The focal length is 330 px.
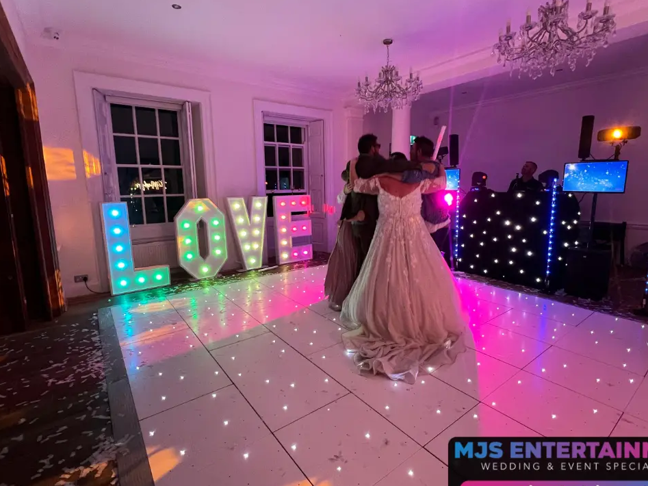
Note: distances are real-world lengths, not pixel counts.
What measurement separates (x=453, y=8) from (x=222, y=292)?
12.1 ft

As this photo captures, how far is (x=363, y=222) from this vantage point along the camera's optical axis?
3004mm

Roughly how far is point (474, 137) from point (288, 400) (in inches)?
256

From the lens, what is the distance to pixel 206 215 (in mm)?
4399

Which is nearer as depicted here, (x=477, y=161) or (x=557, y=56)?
(x=557, y=56)

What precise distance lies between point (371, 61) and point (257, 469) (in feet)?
14.4

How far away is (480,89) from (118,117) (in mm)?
5503

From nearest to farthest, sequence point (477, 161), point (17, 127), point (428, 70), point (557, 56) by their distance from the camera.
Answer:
point (557, 56), point (17, 127), point (428, 70), point (477, 161)

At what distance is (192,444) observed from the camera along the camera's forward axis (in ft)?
5.47

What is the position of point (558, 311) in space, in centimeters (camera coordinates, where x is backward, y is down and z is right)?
(-309, 65, 225)

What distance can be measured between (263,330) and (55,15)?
3.38 m

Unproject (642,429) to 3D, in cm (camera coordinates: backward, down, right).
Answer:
(-159, 92, 158)

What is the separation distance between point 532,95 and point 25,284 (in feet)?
24.7

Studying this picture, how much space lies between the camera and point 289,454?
5.15 ft

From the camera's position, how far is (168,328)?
9.81ft

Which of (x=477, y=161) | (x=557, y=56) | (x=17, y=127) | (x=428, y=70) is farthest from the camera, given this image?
(x=477, y=161)

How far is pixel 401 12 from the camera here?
116 inches

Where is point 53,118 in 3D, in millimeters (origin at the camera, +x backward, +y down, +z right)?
(-3593, -1315, -2846)

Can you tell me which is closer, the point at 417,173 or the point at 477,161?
the point at 417,173

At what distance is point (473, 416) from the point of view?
1734mm

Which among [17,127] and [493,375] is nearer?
[493,375]

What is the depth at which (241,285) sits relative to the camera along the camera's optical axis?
4195mm

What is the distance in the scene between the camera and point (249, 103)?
189 inches
